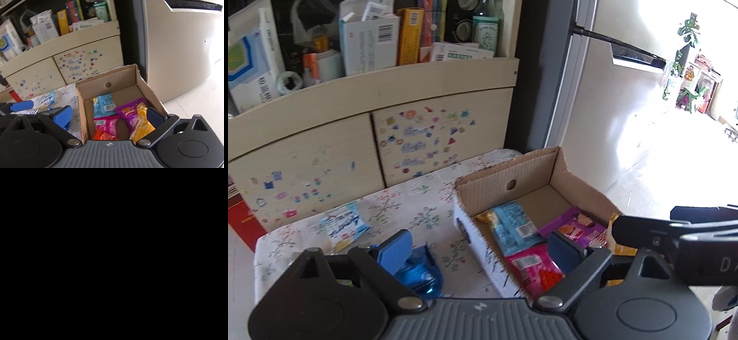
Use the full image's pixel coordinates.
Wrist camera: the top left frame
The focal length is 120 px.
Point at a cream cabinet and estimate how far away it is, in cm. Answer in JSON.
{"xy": [64, 59], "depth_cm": 43.6}
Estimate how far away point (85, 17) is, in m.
0.439
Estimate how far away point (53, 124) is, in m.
0.072
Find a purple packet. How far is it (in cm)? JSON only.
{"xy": [130, 113], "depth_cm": 28.7}
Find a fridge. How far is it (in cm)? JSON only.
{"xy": [177, 42], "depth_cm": 39.5}
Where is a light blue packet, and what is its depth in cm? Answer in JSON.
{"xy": [104, 104], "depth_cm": 34.6}
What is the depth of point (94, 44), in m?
0.434
